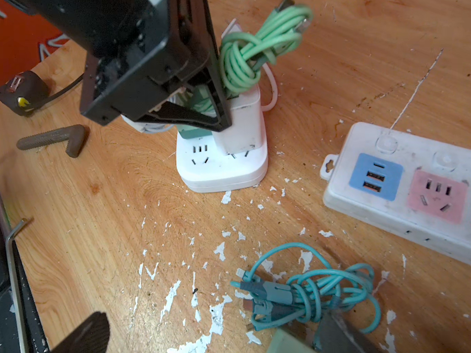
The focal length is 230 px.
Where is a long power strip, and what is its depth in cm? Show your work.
Position in the image: (462, 201)
Edges: (429, 247), (468, 149)
Size in the image = √((468 − 429)² + (247 − 149)²) = 105 px
Physical size ≈ 8.1 cm
Depth = focal length × physical size / size in the image = 230 × 8.1 / 105 = 17.7 cm
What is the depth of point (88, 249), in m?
0.265
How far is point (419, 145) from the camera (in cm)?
19.7
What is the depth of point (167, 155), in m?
0.295
